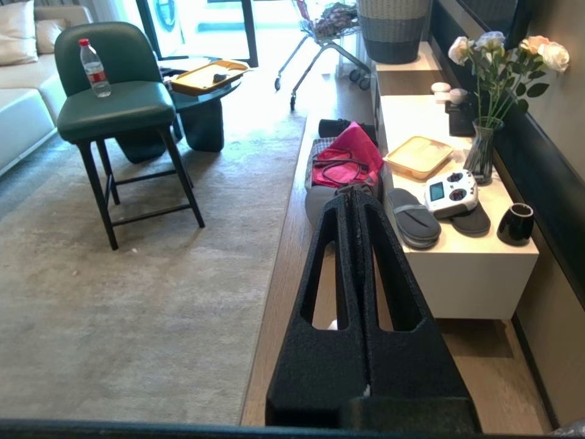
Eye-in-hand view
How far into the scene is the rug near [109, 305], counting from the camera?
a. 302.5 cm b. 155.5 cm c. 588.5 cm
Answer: b. 155.5 cm
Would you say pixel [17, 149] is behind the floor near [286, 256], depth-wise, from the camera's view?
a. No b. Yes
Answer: b. Yes
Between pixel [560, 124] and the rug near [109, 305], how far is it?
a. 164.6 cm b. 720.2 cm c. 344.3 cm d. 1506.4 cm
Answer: a. 164.6 cm
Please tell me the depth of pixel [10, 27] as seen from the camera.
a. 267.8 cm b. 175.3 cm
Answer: a. 267.8 cm
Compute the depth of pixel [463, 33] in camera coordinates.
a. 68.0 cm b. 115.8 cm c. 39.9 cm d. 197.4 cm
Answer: d. 197.4 cm
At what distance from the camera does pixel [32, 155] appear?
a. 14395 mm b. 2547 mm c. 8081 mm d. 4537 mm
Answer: b. 2547 mm
